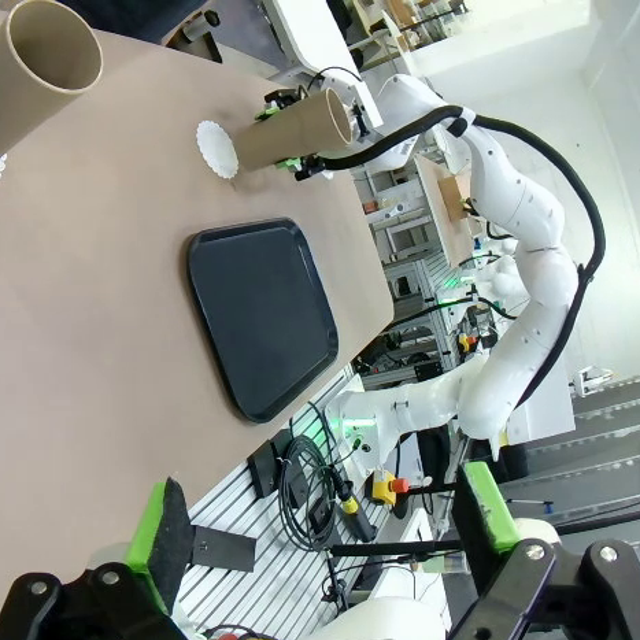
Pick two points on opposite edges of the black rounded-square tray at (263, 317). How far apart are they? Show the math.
Actual size ≈ 26.7 cm
Edge pixels: (234, 227), (294, 397)
Size in the image = √((294 − 234)² + (397 − 227)²) = 180 px
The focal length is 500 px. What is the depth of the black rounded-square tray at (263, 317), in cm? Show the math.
Distance from the camera = focal length × actual size ÷ size in the image = 500 × 26.7 ÷ 180 = 74.2 cm
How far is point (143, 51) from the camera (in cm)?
60.9
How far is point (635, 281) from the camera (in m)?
4.060
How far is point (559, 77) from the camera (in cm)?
387.9
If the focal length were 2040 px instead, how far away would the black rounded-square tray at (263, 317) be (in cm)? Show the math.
Distance from the camera = focal length × actual size ÷ size in the image = 2040 × 26.7 ÷ 180 = 302.6 cm
